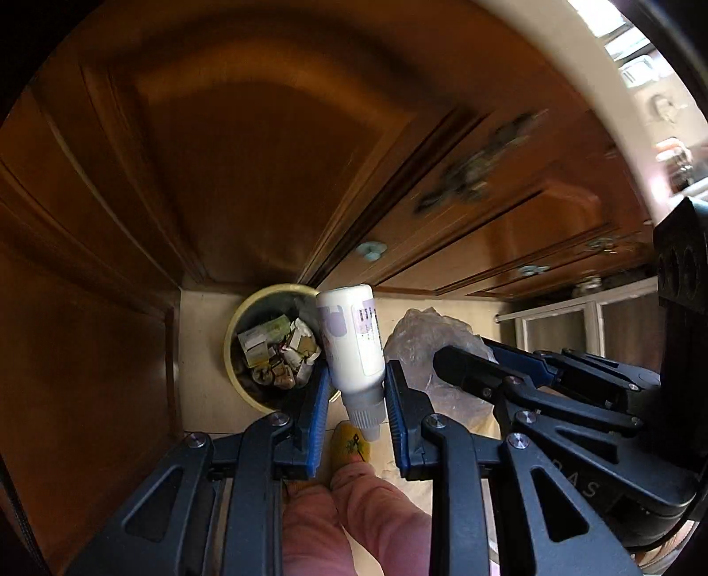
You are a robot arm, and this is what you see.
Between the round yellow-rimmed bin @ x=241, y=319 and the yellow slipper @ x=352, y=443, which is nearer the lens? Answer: round yellow-rimmed bin
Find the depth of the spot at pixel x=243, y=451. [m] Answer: 0.063
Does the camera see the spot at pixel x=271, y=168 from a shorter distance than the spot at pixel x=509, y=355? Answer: Nope
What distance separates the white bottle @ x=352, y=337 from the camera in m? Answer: 0.109
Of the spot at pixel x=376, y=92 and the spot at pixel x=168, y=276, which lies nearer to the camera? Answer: spot at pixel x=376, y=92
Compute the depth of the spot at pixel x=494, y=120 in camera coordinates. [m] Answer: 0.131
